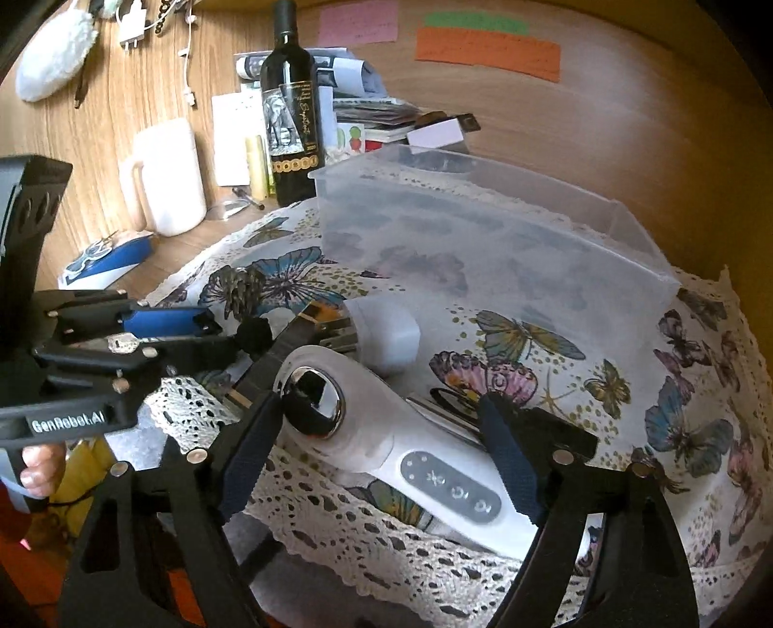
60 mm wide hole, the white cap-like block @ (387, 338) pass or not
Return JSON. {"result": true}
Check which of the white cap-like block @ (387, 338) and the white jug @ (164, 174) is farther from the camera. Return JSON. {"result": "white jug"}
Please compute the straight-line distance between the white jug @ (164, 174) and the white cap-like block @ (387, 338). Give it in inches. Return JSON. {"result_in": 13.5}
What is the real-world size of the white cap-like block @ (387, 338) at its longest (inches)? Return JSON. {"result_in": 1.6}
